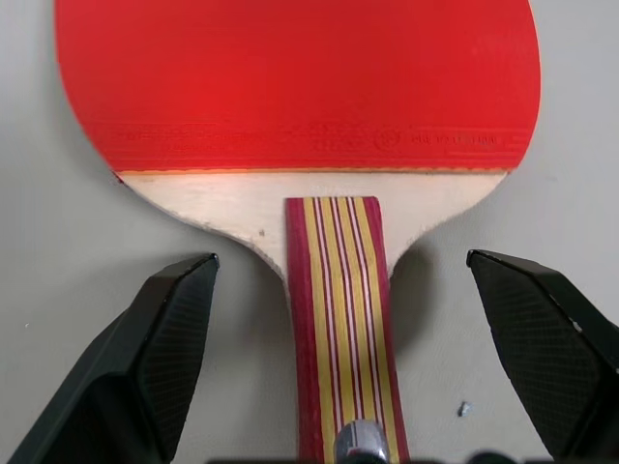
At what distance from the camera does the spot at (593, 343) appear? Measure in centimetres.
6.2 centimetres.
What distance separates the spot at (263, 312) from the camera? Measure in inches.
4.3 inches.
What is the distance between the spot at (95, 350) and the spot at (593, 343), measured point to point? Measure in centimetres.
8.2 centimetres.
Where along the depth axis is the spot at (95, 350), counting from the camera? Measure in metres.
0.062 metres.
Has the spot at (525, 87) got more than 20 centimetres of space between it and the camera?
Nope.
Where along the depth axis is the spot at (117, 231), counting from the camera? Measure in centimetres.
10.9 centimetres.
